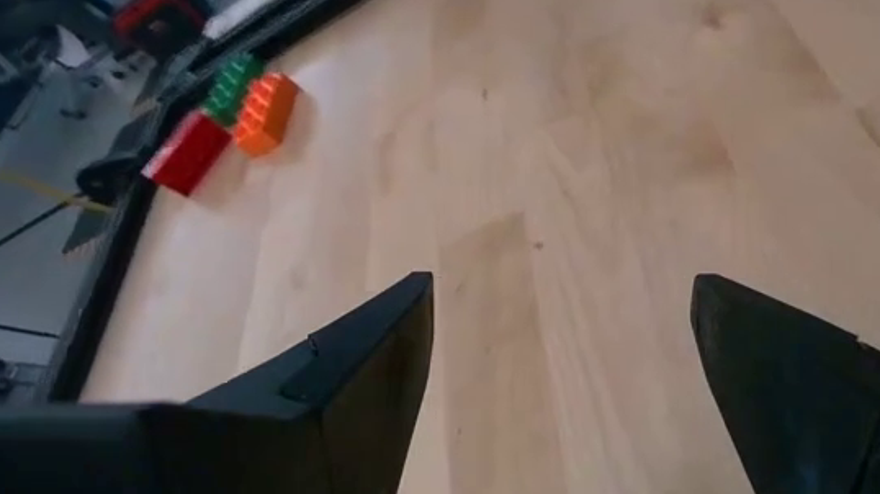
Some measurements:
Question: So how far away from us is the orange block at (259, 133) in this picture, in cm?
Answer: 39.2 cm

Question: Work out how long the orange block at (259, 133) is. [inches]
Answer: 2.8 in

